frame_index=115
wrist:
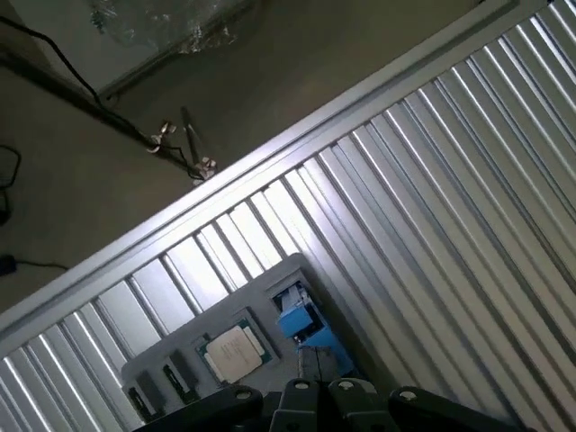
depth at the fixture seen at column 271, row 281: 33.4 centimeters
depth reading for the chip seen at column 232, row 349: 31.5 centimeters
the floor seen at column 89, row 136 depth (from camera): 120.0 centimeters
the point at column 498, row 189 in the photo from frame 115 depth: 34.4 centimeters
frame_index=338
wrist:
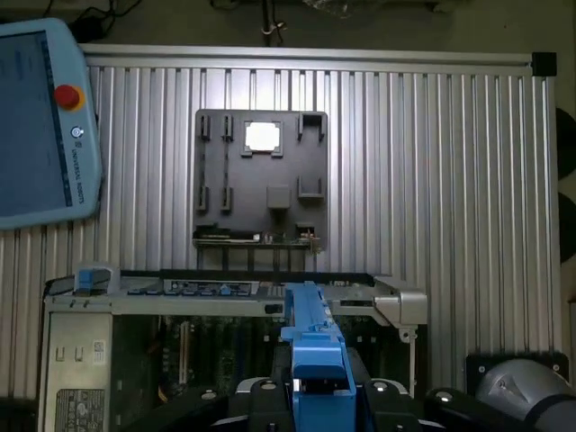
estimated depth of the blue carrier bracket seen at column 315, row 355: 10.6 centimeters
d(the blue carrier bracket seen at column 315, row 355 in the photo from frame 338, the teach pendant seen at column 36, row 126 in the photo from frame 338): 58.4 centimeters
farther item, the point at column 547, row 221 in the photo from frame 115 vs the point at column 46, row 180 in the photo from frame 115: The point at column 46, row 180 in the photo from frame 115
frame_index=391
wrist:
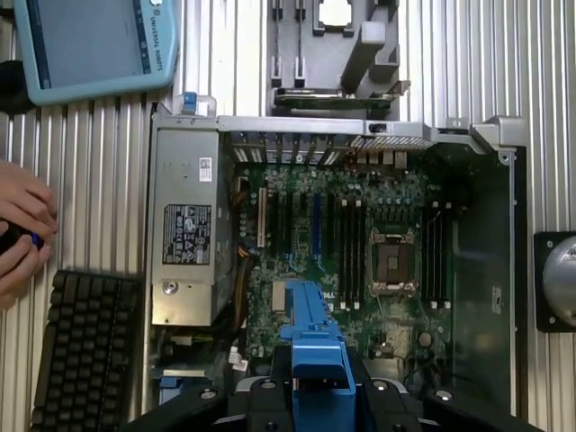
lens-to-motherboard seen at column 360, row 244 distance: 52.8 centimeters
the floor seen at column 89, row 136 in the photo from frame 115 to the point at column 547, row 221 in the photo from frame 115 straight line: 129.7 centimeters
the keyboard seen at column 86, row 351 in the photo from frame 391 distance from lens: 50.1 centimeters
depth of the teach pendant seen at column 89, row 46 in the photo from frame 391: 52.2 centimeters
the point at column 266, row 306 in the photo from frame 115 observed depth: 33.0 centimeters
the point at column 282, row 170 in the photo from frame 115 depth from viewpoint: 34.6 centimeters
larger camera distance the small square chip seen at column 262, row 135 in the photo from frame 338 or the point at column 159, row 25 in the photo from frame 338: The point at column 159, row 25 in the photo from frame 338
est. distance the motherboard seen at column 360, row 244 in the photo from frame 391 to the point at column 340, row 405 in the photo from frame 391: 43.9 centimeters
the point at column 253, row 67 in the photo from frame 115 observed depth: 119.5 centimeters
